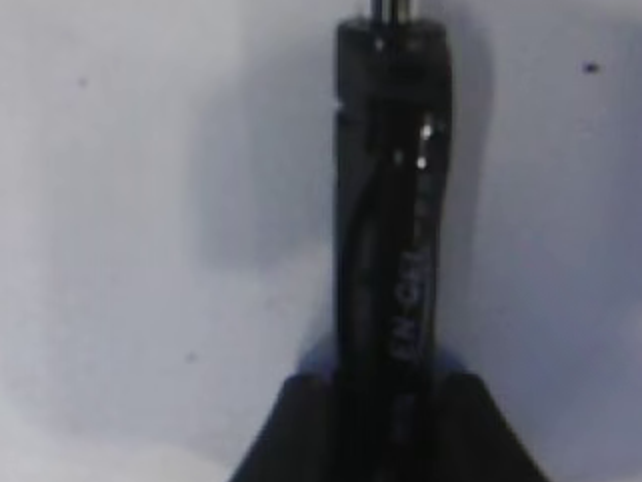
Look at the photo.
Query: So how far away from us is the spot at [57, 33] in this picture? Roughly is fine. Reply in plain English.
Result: It's about 108mm away.
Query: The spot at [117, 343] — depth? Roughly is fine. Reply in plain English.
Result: 122mm from the camera.
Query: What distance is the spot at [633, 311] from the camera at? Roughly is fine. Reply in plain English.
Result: I'd say 112mm.
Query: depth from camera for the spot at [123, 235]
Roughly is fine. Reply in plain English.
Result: Maybe 116mm.
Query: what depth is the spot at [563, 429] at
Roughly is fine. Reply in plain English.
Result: About 119mm.
